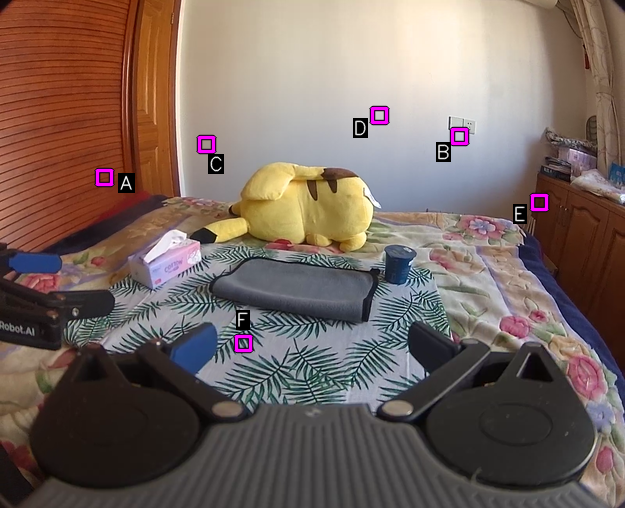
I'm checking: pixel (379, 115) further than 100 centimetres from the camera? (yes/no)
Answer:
yes
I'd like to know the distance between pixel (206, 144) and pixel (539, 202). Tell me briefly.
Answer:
About 227 centimetres.
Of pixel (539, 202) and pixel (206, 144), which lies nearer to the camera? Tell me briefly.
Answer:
Pixel (539, 202), it seems.
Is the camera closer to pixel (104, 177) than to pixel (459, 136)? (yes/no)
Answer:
yes
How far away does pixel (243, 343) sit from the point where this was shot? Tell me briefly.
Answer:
41 centimetres.
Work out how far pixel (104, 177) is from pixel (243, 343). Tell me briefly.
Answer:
Roughly 86 centimetres.
